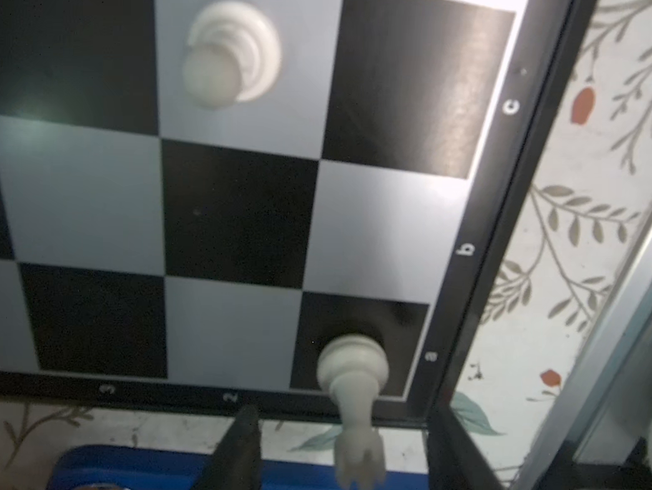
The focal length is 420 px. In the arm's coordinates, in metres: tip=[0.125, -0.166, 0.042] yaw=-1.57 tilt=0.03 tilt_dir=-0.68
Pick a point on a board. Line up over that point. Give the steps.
Board: at (12, 225)
Going straight down, the gripper lands at: (339, 434)
Error right in the picture ≈ -0.069 m
Error up in the picture ≈ 0.042 m
Picture right, in the arm's axes = (cos(yaw), sin(yaw)) = (cos(-1.57), sin(-1.57)) = (0.001, -1.000)
Picture up, in the arm's axes = (-sin(yaw), cos(yaw)) = (1.000, 0.001)
Move = error right × picture right + error up × picture up = -0.069 × (0.001, -1.000) + 0.042 × (1.000, 0.001) = (0.042, 0.069) m
Goal = tip + move = (0.125, -0.166) + (0.042, 0.069) = (0.167, -0.097) m
Length of the move = √(0.042² + 0.069²) = 0.081 m
Lined up to begin with (within 0.02 m)? 0.081 ≥ 0.02, so no
